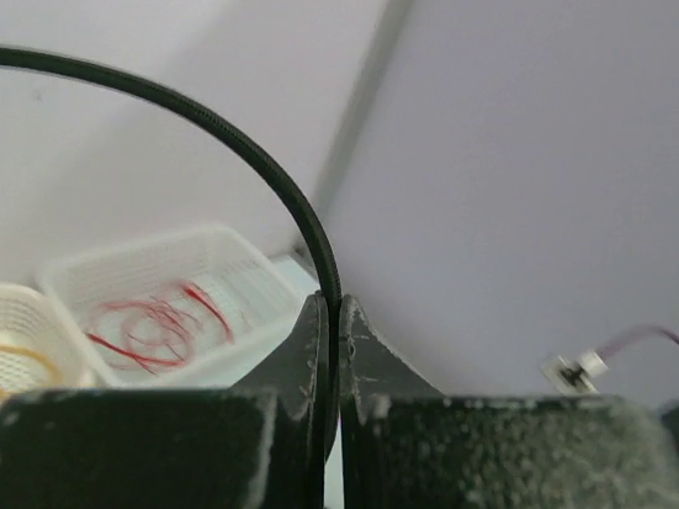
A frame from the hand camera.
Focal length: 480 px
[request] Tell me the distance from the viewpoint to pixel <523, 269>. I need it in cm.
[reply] approx. 82.3 cm
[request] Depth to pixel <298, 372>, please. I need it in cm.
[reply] approx. 8.7 cm
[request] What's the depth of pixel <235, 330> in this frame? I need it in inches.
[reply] approx. 33.5 in
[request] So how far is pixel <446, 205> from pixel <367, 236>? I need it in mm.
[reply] approx. 203 mm
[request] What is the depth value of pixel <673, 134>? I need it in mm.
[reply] approx. 640 mm
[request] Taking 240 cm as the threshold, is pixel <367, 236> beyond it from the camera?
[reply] no
